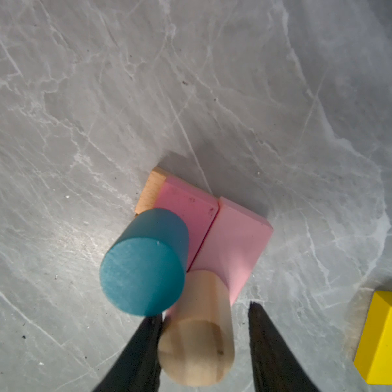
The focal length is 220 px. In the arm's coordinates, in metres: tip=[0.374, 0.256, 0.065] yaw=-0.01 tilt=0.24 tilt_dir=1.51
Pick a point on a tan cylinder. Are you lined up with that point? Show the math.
Tan cylinder: pixel (198, 339)
Spot straight below the gripper: (204, 315)
Error right in the image ≈ -0.002 m
Error up in the image ≈ 0.002 m
Image right, in the arm's axes = (cos(yaw), sin(yaw)) = (cos(-0.01), sin(-0.01)) = (1.000, -0.010)
Image up, in the arm's axes = (-sin(yaw), cos(yaw)) = (0.010, 1.000)
Move = error right · image right + error up · image up = -0.002 · (1.000, -0.010) + 0.002 · (0.010, 1.000) = (-0.002, 0.002) m
Goal = tip + move = (0.374, 0.256) + (-0.002, 0.002) = (0.372, 0.258) m
Length of the move = √((-0.002)² + 0.002²) = 0.003 m
Lined up (within 0.02 m)? 0.003 < 0.02, so yes
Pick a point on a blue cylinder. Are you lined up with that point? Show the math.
Blue cylinder: pixel (144, 265)
Spot straight below the gripper: (204, 315)
Error right in the image ≈ -0.020 m
Error up in the image ≈ 0.029 m
Image right, in the arm's axes = (cos(yaw), sin(yaw)) = (cos(-0.01), sin(-0.01)) = (1.000, -0.010)
Image up, in the arm's axes = (-sin(yaw), cos(yaw)) = (0.010, 1.000)
Move = error right · image right + error up · image up = -0.020 · (1.000, -0.010) + 0.029 · (0.010, 1.000) = (-0.020, 0.029) m
Goal = tip + move = (0.374, 0.256) + (-0.020, 0.029) = (0.354, 0.285) m
Length of the move = √((-0.020)² + 0.029²) = 0.035 m
Lined up (within 0.02 m)? 0.035 ≥ 0.02, so no
